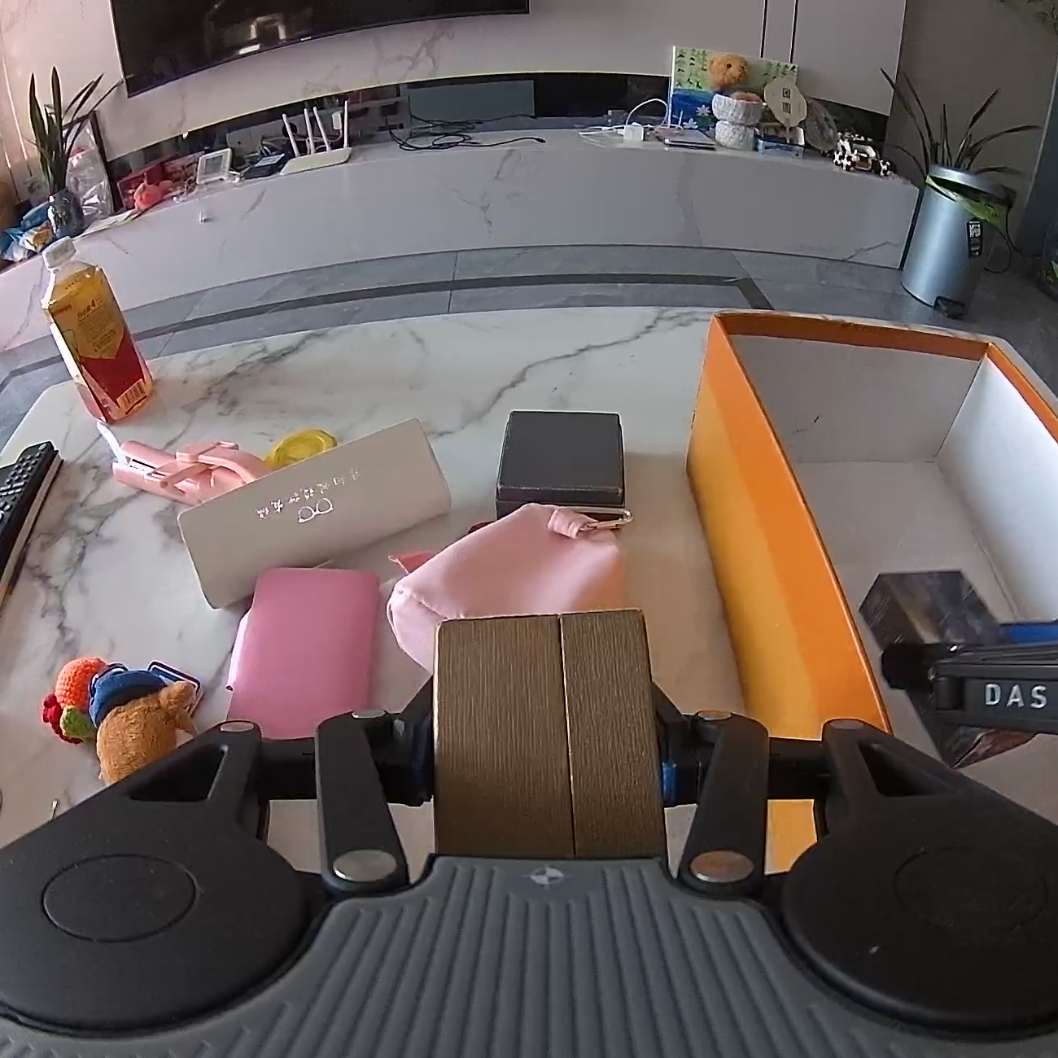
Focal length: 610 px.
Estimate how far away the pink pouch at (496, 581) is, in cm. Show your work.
True span ≈ 11.8 cm
Edge pixels: (388, 617), (616, 542)
Apparent span = sqrt((616 - 388)^2 + (617 - 542)^2) = 240 px
Distance = focal length * true span / apparent span = 610 * 11.8 / 240 = 30.0 cm
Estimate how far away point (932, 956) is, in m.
0.039
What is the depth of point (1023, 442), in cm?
29.6
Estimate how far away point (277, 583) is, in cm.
31.0
